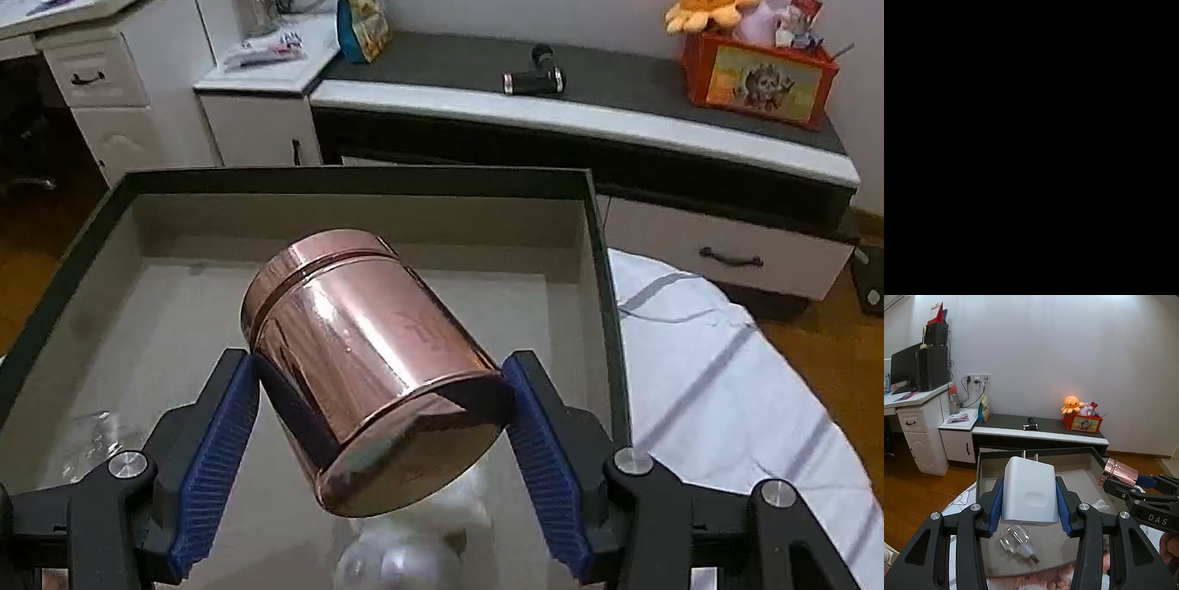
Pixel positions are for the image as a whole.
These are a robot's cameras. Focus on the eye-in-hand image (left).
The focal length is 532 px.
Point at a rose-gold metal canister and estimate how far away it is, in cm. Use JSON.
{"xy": [370, 371], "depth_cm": 9.1}
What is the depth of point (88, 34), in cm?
94.8
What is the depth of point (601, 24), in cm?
109.4
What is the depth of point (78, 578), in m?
0.05
